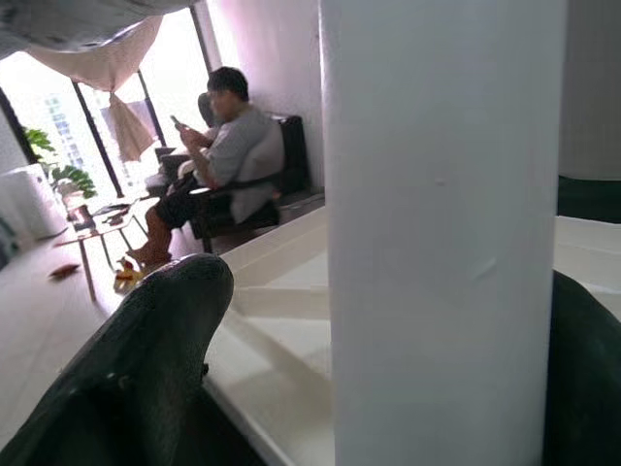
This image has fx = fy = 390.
> Distance of the leg near (446, 243) from the lens (cm)?
5.6
> Measure the straight-line distance from the leg near (446, 243) to the spot at pixel (580, 352). In cm, please.
2.9
> Please tell me the depth of the spot at pixel (91, 346) as seen from the camera. In cm, please.
6.6
> Would you say the spot at pixel (473, 66) sits under 2 centimeters away from the camera?
nope
> Let me know the depth of the spot at pixel (487, 101). In cm, please.
5.4
> How far does the spot at pixel (417, 442) lie from the point of view of this shot (cm)?
6.2
> Is the spot at pixel (580, 352) nearer than 3.7 centimeters to the camera or not?
nope
